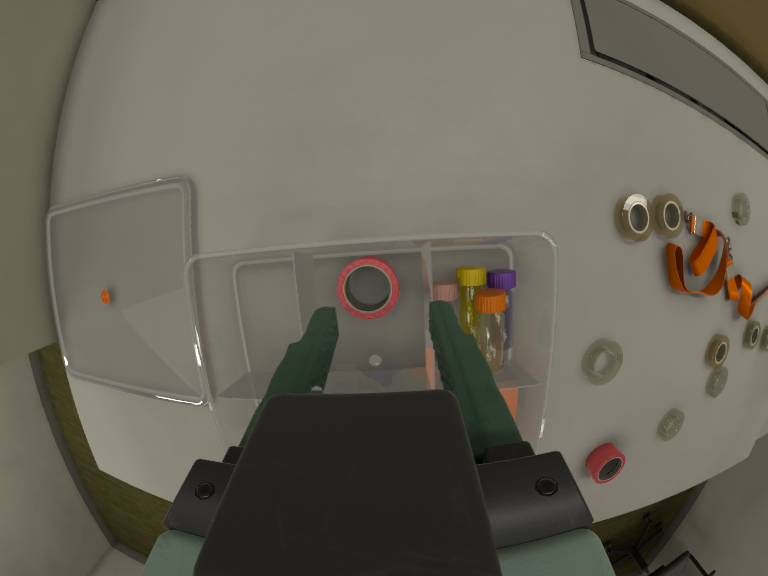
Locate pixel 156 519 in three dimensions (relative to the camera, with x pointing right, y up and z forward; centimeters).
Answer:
(-139.3, -141.8, 128.6)

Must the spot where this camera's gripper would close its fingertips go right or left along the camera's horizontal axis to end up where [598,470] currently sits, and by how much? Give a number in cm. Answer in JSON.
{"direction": "right", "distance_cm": 22.9}

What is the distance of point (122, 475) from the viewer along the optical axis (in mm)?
307

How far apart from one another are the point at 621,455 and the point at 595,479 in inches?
1.51

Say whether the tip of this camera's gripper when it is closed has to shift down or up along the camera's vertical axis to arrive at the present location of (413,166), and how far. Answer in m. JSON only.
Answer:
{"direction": "up", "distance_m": 0.108}

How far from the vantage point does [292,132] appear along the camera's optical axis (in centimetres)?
23.3

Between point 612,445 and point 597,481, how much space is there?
0.04 m

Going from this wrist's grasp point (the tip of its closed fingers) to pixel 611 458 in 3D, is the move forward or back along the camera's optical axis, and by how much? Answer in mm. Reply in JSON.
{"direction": "forward", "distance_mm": 85}

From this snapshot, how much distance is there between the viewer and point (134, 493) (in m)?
1.25

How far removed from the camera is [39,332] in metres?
0.24

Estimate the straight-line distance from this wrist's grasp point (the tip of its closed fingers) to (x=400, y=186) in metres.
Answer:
0.12

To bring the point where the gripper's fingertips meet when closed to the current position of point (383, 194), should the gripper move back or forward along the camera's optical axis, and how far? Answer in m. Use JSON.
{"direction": "forward", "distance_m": 0.072}

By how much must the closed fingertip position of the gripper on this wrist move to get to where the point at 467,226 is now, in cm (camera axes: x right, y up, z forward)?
(6.5, 6.3, 7.5)

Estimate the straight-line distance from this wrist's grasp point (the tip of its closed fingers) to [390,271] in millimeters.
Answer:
61

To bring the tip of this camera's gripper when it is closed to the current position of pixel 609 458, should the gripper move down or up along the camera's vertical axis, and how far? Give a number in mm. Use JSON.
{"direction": "down", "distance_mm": 164}

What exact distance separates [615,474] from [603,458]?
1.52 inches

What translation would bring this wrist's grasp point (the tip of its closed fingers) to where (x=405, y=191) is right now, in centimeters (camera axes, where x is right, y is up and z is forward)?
(1.7, 8.9, 7.1)

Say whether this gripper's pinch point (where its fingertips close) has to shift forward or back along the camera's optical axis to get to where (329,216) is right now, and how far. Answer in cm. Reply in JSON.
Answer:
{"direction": "forward", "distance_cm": 7.6}

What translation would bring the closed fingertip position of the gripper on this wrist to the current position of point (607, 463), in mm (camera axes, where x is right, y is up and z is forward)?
(261, -188, 110)

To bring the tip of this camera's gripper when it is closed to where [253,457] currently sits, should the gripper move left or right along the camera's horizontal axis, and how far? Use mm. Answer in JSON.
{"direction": "left", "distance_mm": 16}
